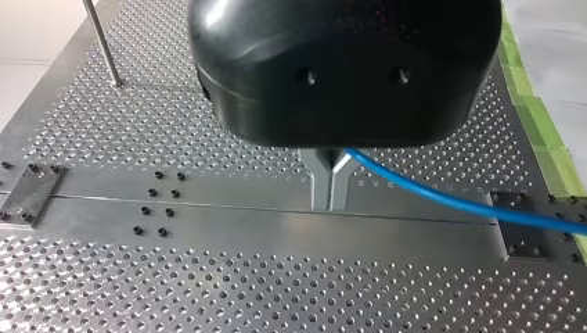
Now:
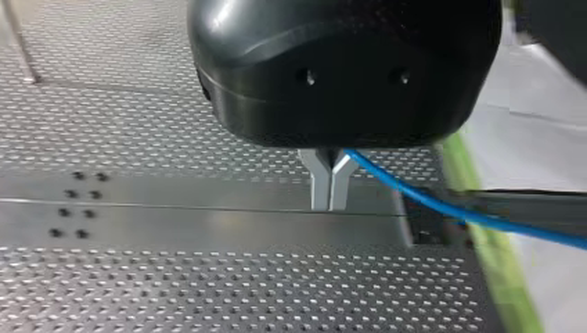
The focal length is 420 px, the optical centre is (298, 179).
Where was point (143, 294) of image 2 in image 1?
[221, 296]
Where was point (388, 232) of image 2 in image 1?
[480, 242]
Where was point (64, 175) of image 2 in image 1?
[146, 174]
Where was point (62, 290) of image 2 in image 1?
[145, 288]
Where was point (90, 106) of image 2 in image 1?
[170, 107]
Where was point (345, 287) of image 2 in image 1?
[434, 302]
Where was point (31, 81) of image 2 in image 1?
[116, 83]
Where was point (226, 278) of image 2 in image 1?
[303, 284]
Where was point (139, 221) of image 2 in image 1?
[217, 221]
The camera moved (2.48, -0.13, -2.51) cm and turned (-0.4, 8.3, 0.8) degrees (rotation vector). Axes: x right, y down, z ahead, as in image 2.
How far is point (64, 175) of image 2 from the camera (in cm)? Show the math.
In image 1: (146, 174)
Lens distortion: small
Corrected for the turn = (146, 174) rotated by (0.4, -8.3, -0.8) degrees = (73, 173)
Parallax in x = 73 - 64 = 9 px, too small to triangulate
Depth ≈ 56.3 cm
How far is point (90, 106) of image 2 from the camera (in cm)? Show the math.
In image 1: (170, 107)
Lens distortion: small
Corrected for the turn = (170, 107) rotated by (0.4, -8.3, -0.8) degrees = (99, 102)
Parallax in x = 99 - 90 = 9 px, too small to triangulate
Depth ≈ 65.4 cm
